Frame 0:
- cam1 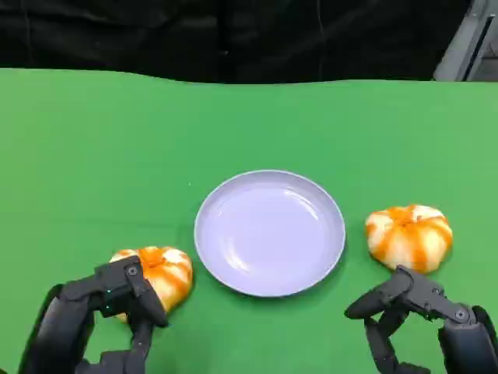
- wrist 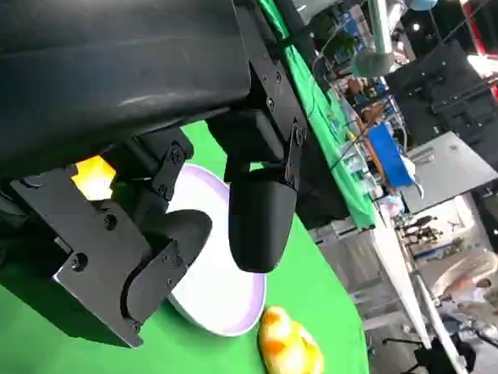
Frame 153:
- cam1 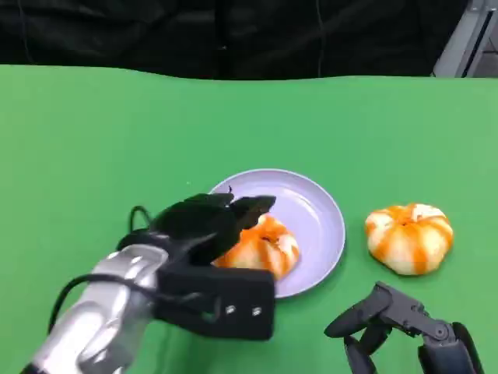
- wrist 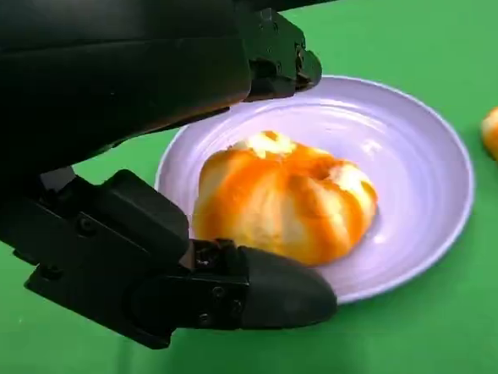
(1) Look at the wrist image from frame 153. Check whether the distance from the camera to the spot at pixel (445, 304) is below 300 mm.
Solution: Yes.
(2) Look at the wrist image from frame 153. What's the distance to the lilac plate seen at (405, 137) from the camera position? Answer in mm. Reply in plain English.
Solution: Maybe 242 mm.
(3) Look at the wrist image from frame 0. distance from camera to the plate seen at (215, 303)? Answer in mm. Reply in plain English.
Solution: 354 mm.
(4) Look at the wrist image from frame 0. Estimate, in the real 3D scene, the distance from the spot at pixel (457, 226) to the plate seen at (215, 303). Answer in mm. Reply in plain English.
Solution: Roughly 4763 mm in a straight line.
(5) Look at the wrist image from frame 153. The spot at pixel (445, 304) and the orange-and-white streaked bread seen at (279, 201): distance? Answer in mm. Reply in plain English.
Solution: About 101 mm, straight-line.
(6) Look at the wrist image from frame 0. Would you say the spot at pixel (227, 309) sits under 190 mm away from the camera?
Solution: No.
